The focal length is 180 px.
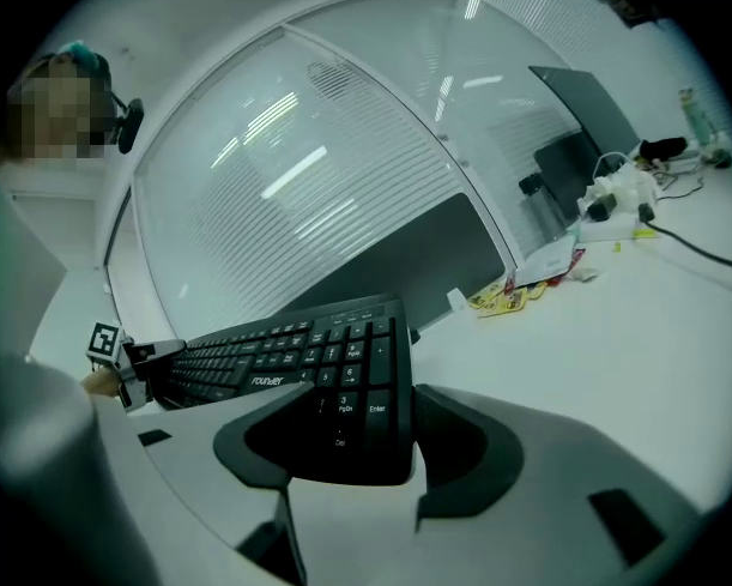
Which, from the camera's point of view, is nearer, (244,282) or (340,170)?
(340,170)

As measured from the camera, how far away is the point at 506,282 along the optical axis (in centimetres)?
36.5

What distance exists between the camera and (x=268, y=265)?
19.07 inches

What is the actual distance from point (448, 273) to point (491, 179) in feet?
0.98

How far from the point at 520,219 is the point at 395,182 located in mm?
358

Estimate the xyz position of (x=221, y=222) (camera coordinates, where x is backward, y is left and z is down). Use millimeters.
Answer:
(-488, 483, -234)

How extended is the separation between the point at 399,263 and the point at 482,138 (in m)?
0.45

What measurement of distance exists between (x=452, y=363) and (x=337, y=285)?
0.995 feet

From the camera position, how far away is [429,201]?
0.42 meters

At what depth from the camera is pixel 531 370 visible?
0.15 m

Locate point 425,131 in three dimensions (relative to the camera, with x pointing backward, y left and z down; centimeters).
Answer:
(-38.6, -16.3, -44.9)

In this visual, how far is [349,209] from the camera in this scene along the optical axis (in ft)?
1.45

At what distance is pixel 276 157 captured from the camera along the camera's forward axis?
0.44 meters

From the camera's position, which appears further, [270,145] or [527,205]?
[270,145]

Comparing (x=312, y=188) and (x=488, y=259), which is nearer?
(x=488, y=259)

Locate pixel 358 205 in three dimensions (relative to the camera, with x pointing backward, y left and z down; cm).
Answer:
(-43.7, 1.9, -22.5)

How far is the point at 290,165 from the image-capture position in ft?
1.45

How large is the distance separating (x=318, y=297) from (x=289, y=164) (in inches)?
15.73

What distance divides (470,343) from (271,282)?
1.686 feet

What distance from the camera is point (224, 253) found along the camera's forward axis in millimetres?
498

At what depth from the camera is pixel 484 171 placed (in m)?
0.38
